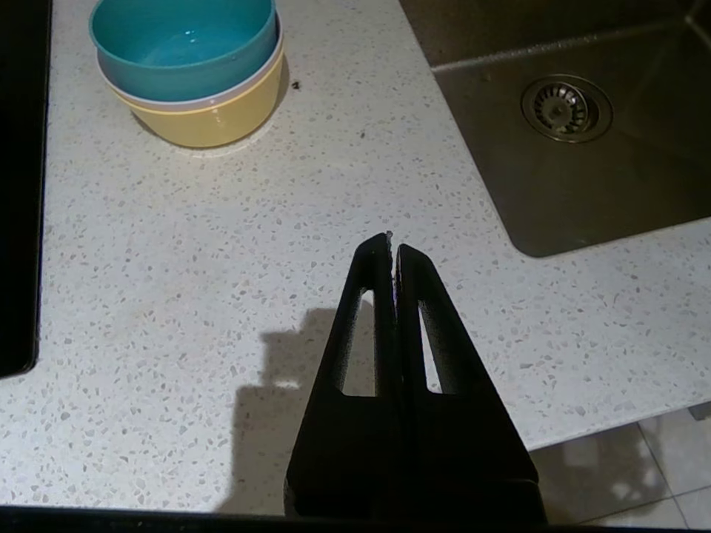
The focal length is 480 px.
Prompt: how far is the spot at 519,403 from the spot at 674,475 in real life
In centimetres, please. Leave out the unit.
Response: 91

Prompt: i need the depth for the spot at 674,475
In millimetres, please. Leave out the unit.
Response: 914

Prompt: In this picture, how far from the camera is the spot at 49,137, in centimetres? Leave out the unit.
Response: 34

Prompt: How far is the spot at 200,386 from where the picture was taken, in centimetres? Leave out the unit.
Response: 26

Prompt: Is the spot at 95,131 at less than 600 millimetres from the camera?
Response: Yes.

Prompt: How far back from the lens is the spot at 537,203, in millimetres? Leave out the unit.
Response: 558

